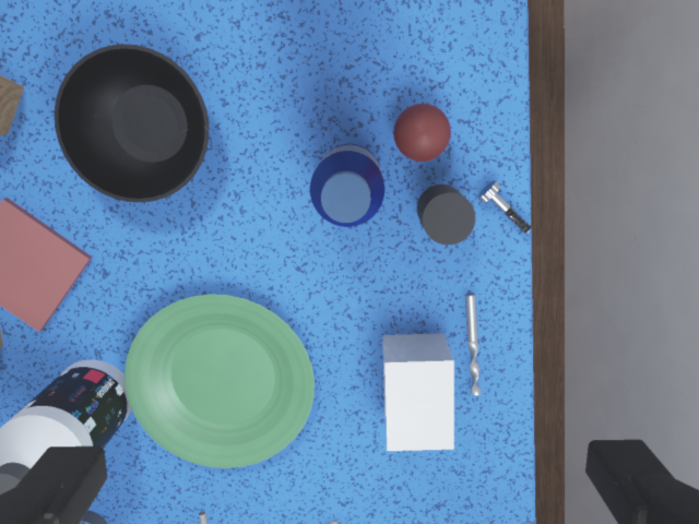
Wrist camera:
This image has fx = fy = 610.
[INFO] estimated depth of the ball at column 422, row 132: 0.434 m
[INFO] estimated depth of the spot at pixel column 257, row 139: 0.479 m
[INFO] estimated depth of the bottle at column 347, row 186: 0.366 m
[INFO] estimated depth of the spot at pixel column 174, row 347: 0.519 m
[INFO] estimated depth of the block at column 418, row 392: 0.469 m
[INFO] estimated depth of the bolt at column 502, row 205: 0.475 m
